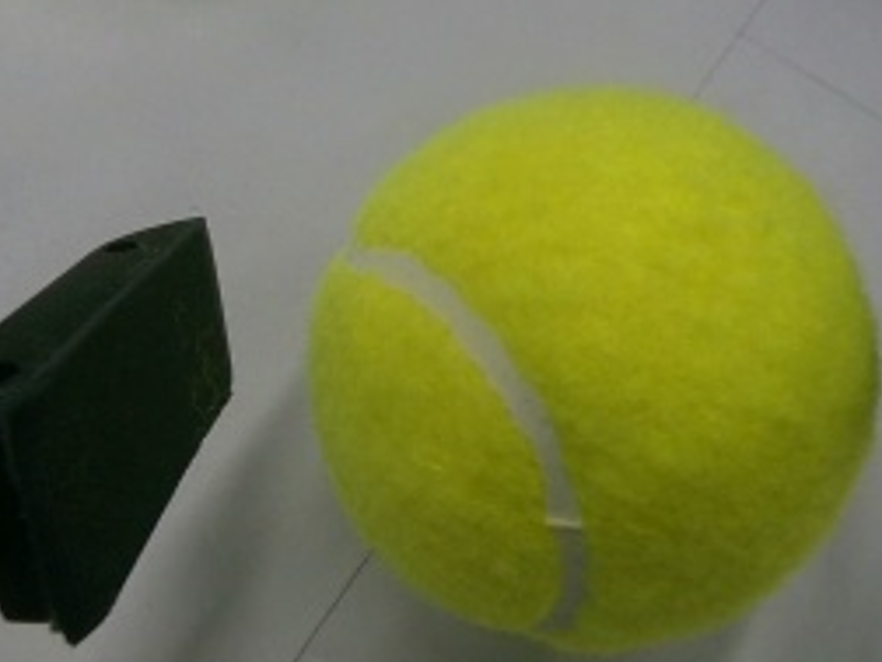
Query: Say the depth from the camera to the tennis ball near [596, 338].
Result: 6.5 centimetres
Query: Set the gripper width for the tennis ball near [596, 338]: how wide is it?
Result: 5.6 centimetres
